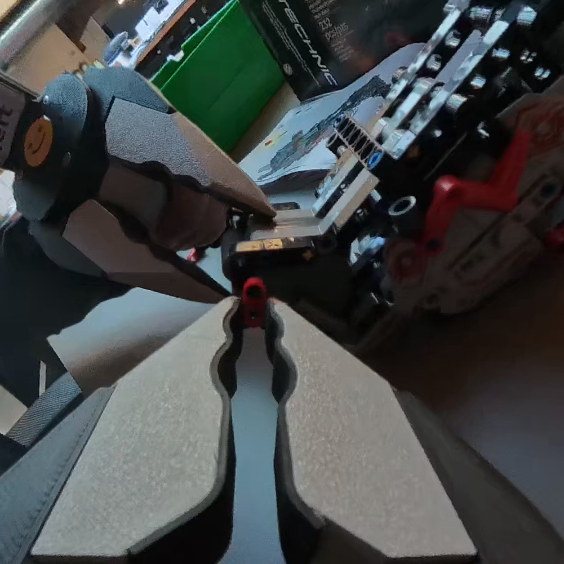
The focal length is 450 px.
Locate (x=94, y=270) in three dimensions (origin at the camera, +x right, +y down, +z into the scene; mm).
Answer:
(-86, -3, 205)

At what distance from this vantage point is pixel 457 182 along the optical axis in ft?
0.458

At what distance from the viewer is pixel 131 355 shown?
0.369 metres

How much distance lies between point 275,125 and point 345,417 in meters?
0.484

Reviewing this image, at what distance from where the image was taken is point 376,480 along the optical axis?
0.238 feet

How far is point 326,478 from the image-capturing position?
72 mm

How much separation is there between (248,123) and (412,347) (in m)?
0.470

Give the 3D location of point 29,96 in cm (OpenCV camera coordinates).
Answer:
(-13.2, -9.3, 24.4)

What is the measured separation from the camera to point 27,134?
0.808 ft

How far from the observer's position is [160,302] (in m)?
0.407

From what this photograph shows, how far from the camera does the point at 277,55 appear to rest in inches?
19.32

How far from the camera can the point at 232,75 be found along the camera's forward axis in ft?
1.887

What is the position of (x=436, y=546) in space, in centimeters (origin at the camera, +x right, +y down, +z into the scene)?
(2.2, 3.9, 6.2)

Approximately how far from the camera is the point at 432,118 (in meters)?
0.144
